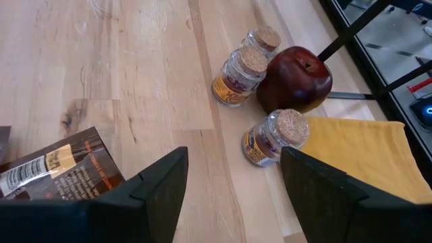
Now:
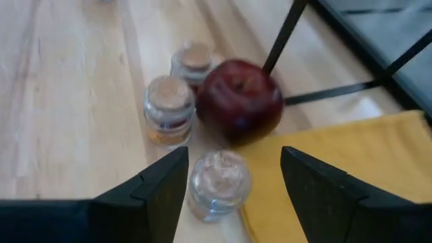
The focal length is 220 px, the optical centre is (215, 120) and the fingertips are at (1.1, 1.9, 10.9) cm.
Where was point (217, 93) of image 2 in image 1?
[286, 68]
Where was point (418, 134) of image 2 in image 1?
[400, 139]
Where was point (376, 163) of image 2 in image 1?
[370, 153]
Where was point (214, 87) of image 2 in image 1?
[284, 63]
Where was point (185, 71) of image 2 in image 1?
[259, 46]
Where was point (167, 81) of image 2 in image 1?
[252, 50]
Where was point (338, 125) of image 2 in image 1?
[347, 119]
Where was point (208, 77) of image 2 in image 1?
[278, 55]
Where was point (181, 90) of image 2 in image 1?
[262, 59]
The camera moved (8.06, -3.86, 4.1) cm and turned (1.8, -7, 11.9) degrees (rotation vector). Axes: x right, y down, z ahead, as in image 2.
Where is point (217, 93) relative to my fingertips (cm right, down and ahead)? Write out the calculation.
Same point in image 1: (286, 68)
Lens distortion: small
Without the rotation = (286, 68) rotated by (-1.8, 7, -11.9) degrees = (304, 56)
Shift in x = 304 - 217 = 87 px
Pixels from centre = 304 - 215 = 89 px
Depth = (focal length * move right - pixels from centre * move ahead) / shift = (220 * 8.06 - 89 * 4.1) / 87 = (1773.2 - 364.9) / 87 = 1408.3 / 87 = 16.2 cm
Right of the camera = (x - centre x) * depth / focal length = (217 - 215) * 16.2 / 220 = 0.1 cm
Down from the camera = (y - centre y) * depth / focal length = (93 - 120) * 16.2 / 220 = -2.0 cm
From the fingertips = (right, down, depth) - fingertips = (0.1, -2.0, 16.2) - (1.1, 1.9, 10.9) = (-1.0, -3.9, 5.3) cm
Between the fingers? no
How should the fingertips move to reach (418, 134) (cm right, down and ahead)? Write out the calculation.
Same point in image 1: (400, 139)
Lens distortion: small
Without the rotation = (400, 139) rotated by (-1.8, 7, -11.9) degrees = (452, 102)
Shift in x = 452 - 418 = 34 px
Pixels from centre = 452 - 215 = 237 px
Depth = (focal length * move right - pixels from centre * move ahead) / shift = (220 * 8.06 - 237 * 4.1) / 34 = (1773.2 - 971.7) / 34 = 801.5 / 34 = 23.6 cm
Right of the camera: about 22.1 cm
Down from the camera: about 1.6 cm
From the fingertips = (right, down, depth) - fingertips = (22.1, 1.6, 23.6) - (1.1, 1.9, 10.9) = (21.0, -0.3, 12.7) cm
Between the fingers? no
